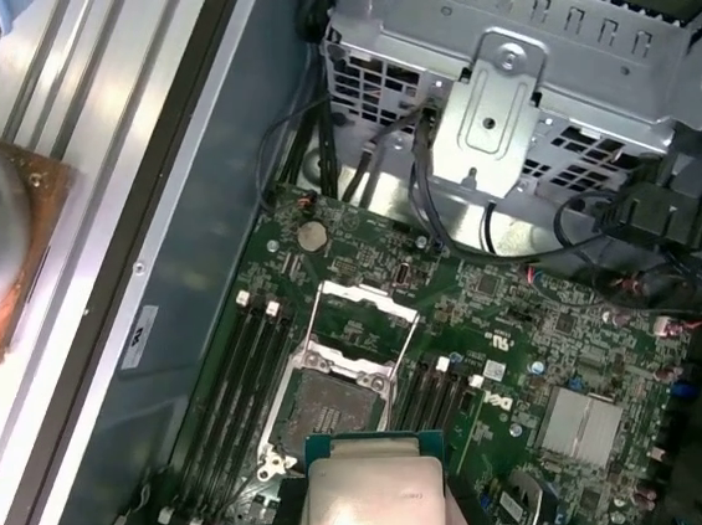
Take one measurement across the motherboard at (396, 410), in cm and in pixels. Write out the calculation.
Real size: about 30.5 cm
Endpoints: (208, 349), (646, 491)
Size in pixels = sqrt((646 - 208)^2 + (491 - 349)^2) = 460 px
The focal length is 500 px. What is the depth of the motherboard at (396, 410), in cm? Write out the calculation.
Distance from the camera = focal length * real size / size in pixels = 500 * 30.5 / 460 = 33.2 cm
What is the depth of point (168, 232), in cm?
18.9
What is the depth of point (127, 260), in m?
0.18
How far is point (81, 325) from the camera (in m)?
0.18
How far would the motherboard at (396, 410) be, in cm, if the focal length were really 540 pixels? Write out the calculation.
Distance from the camera = focal length * real size / size in pixels = 540 * 30.5 / 460 = 35.8 cm
